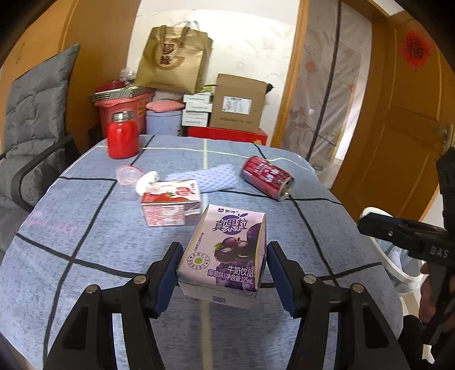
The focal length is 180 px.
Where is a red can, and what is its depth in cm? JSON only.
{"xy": [267, 178], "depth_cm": 28.1}
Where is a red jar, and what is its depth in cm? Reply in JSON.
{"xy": [122, 130], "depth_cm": 31.1}
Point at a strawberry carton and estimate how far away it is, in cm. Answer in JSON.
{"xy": [169, 203], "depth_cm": 19.1}
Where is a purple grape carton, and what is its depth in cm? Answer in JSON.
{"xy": [220, 269], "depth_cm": 9.9}
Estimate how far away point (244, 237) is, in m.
0.121
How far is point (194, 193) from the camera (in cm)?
21.0
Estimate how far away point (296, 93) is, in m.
1.046
